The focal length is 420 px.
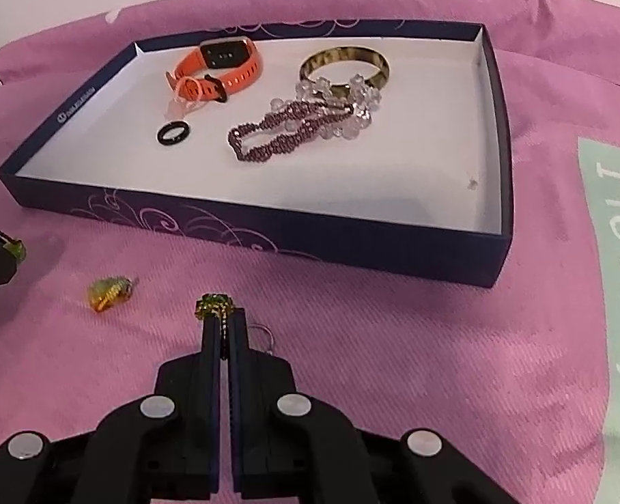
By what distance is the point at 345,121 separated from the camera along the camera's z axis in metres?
0.220

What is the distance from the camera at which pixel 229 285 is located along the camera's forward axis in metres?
0.177

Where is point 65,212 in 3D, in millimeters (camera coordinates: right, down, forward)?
(-147, -23, 222)

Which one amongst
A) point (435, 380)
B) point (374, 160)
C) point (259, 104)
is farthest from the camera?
point (259, 104)

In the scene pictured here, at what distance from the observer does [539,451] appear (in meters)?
0.116

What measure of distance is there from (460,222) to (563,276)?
54 mm

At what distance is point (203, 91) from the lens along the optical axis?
0.884ft

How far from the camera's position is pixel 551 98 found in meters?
0.226

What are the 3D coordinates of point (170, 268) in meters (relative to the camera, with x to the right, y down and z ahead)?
(-0.065, 0.008, 0.189)

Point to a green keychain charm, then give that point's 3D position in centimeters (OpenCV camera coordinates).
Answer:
(213,304), at (-2.9, 1.7, 12.6)

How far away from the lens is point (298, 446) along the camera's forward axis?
0.074m

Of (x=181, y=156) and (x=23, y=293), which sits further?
(x=181, y=156)

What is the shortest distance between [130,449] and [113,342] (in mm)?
118

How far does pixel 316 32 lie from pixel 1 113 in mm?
371

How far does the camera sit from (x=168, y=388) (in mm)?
85

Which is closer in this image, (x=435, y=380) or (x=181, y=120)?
(x=435, y=380)

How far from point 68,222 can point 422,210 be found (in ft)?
0.653

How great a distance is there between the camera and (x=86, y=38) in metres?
0.401
